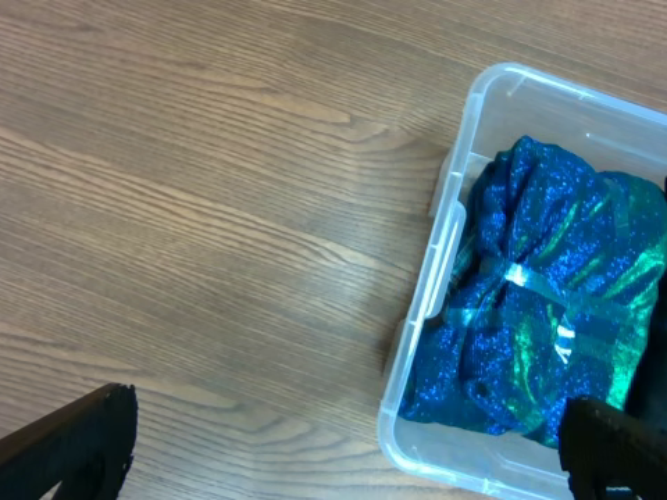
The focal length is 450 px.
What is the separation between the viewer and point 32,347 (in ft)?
1.324

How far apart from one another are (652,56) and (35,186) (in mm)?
621

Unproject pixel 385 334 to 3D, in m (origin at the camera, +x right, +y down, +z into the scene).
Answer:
(0.048, 0.077, 0.412)

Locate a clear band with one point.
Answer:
(524, 279)

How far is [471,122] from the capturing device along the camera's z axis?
0.996ft

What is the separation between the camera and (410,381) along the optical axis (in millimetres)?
314

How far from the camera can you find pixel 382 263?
41.9 centimetres

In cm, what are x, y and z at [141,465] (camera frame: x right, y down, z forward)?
(-16.7, 18.8, 39.5)

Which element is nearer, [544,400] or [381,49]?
[544,400]

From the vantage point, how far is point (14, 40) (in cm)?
43.3

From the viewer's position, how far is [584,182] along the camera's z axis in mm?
312

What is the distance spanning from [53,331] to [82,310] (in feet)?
0.100

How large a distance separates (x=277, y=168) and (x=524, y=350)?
26.4cm

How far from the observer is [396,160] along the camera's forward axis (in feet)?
1.412

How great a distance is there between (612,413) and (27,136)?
0.496 meters

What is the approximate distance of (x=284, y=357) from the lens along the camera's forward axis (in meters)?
0.408

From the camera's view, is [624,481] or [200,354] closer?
[624,481]
